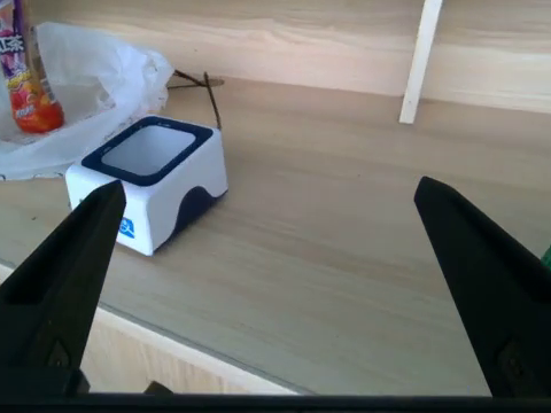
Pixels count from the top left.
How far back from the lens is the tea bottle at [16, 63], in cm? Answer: Somewhere near 46.5 cm.
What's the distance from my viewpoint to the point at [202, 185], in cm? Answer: Somewhere near 33.6 cm.
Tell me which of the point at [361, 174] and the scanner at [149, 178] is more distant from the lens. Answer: The point at [361, 174] is farther.
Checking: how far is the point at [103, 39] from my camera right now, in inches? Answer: Roughly 22.7 in.
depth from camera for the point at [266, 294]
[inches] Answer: The camera is 11.1 in from the point at [266, 294].
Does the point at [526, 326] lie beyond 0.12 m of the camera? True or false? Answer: False
